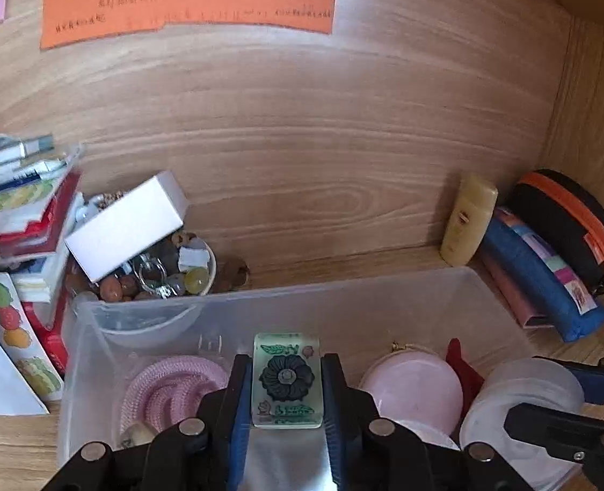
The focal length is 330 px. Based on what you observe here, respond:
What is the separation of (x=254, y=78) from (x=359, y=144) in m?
0.109

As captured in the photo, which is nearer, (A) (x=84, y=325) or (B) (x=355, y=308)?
(A) (x=84, y=325)

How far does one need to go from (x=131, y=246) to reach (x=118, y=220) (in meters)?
0.018

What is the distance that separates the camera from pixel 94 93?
0.593 feet

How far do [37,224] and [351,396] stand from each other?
0.157 metres

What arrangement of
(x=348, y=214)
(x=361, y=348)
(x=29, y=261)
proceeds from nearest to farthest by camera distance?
(x=29, y=261), (x=361, y=348), (x=348, y=214)

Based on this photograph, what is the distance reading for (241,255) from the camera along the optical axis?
300 mm

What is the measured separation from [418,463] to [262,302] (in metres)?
0.133

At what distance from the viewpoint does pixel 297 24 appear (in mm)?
203

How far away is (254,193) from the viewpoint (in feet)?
0.894

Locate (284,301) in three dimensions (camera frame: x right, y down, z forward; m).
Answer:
(-0.010, 0.031, 0.185)

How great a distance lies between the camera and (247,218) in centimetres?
28.3

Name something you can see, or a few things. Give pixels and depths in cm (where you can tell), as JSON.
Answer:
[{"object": "clear plastic bin", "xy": [396, 305]}, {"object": "flower-printed tile", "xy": [287, 380], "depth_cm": 11.3}]

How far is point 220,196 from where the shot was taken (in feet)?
0.864

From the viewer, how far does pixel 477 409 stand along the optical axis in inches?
5.17

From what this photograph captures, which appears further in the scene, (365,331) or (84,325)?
(365,331)

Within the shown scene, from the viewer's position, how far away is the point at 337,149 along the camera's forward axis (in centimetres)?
27.5

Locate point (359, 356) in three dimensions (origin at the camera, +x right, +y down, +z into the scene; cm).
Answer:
(4.4, 8.3, 23.6)
